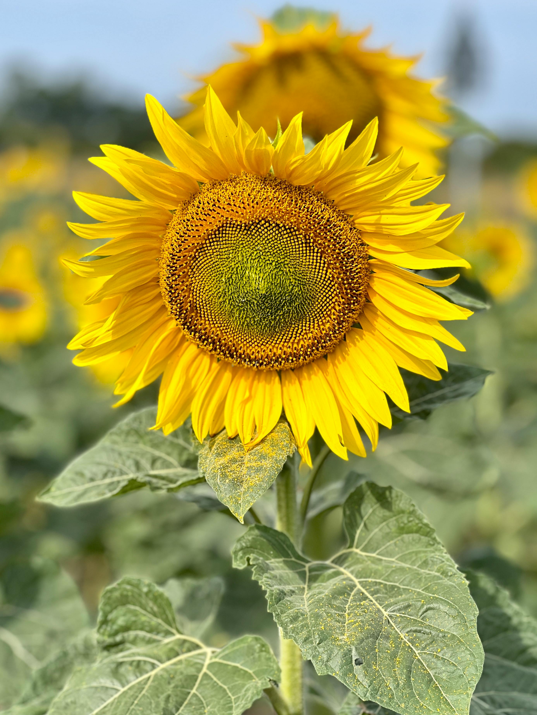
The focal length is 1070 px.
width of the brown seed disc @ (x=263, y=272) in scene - 11.7 cm
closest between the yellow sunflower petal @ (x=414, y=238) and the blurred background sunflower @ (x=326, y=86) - the yellow sunflower petal
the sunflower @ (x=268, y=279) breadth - 23.0 cm
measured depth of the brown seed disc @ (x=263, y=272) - 59.7 cm
